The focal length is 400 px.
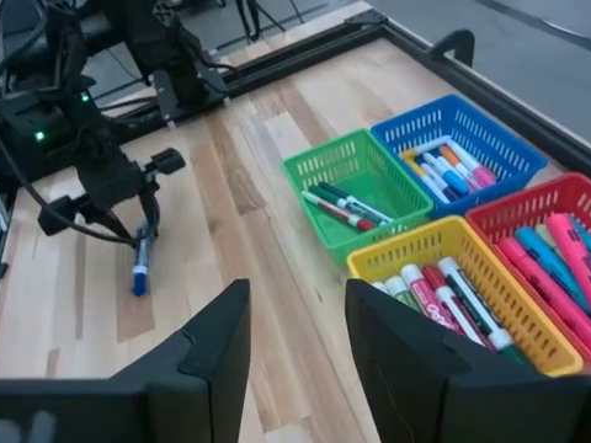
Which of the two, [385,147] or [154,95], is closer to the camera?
[385,147]

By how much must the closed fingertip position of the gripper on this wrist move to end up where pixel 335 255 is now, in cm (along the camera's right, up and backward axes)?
(3.7, -1.4, -28.5)

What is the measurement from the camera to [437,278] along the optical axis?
1.263 feet

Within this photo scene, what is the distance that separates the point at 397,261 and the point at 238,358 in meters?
0.33

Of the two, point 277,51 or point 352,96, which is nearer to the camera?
point 352,96

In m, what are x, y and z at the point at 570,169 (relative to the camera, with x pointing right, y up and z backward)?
(0.293, 0.056, -0.453)

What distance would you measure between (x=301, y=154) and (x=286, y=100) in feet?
0.73

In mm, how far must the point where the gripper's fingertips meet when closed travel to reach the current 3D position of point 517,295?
277

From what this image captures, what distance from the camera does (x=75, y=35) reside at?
377 mm

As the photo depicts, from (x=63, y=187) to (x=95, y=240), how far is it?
0.571 feet

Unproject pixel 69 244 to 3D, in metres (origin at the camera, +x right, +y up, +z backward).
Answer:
(-0.326, -0.033, -0.549)

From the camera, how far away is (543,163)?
39.7 centimetres

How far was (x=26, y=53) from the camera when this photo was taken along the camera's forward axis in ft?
1.18

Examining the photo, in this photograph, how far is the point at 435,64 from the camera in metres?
0.62

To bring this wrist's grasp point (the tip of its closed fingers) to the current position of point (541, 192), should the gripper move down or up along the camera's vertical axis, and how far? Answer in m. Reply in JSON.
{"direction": "up", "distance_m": 0.046}

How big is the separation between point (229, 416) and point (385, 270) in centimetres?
33.8

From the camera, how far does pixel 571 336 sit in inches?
12.15

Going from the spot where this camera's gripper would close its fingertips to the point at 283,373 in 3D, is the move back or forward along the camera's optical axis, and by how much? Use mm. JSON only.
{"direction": "forward", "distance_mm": 259}

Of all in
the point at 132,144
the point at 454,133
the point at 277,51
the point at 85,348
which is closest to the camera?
the point at 85,348

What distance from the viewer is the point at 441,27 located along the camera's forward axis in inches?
95.48

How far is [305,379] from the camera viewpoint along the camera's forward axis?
0.36m

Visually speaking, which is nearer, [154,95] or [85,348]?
[85,348]

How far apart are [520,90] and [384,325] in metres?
2.16

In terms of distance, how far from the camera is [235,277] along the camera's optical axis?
452 mm

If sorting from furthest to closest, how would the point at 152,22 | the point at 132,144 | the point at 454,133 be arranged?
the point at 132,144, the point at 152,22, the point at 454,133

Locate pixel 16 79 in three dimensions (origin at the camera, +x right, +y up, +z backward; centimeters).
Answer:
(-27.3, 14.0, -36.6)
